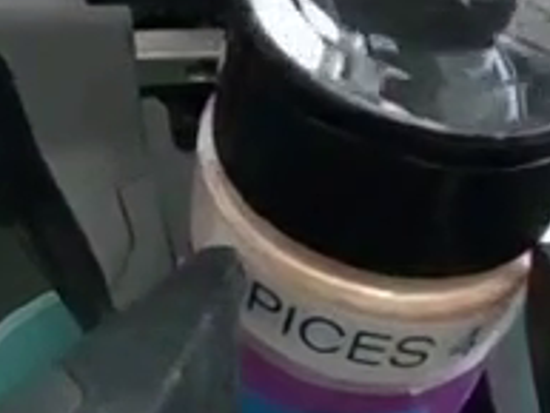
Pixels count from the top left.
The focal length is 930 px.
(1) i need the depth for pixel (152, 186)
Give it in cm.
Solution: 13.7 centimetres
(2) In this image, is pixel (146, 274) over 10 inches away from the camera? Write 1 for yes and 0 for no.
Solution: 0
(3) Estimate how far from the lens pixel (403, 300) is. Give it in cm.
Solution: 10.2 centimetres
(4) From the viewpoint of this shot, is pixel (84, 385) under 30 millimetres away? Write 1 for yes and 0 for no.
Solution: 0
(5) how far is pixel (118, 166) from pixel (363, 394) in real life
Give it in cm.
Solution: 5.0 centimetres
